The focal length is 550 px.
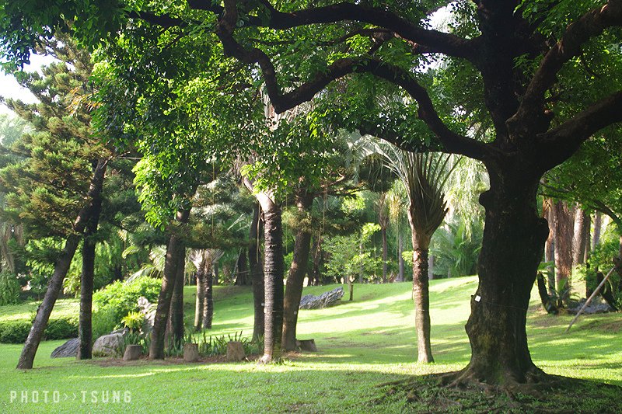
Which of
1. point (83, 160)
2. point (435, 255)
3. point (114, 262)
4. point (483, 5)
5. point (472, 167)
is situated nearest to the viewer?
point (483, 5)

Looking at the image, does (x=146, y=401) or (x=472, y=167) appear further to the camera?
(x=472, y=167)

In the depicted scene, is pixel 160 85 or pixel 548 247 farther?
pixel 548 247

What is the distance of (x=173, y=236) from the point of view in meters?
15.0

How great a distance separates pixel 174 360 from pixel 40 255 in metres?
4.43

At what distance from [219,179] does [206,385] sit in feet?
28.6

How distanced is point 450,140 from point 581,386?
385cm

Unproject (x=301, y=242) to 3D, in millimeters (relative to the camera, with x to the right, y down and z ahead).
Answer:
(-286, 1051, 16047)

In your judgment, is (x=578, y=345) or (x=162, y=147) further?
(x=578, y=345)

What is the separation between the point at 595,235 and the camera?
25969mm

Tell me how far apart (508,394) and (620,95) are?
13.3 ft

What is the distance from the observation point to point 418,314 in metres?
12.4

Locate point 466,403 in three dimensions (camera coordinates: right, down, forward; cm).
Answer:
(200, 254, 705)

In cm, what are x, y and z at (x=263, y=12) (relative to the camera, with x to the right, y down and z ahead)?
(-64, -260, 730)

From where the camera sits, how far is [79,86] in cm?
1452

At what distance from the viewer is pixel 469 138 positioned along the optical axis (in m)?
7.90

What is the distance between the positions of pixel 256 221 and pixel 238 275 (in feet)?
85.3

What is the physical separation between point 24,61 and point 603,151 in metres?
9.38

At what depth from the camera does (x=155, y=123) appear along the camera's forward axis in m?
8.63

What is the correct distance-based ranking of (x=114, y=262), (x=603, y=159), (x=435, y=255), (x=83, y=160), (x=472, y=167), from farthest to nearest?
(x=435, y=255) → (x=114, y=262) → (x=472, y=167) → (x=83, y=160) → (x=603, y=159)

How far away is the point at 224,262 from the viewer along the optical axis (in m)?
42.0

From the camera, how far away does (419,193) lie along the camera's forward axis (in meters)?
12.3

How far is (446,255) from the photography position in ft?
140
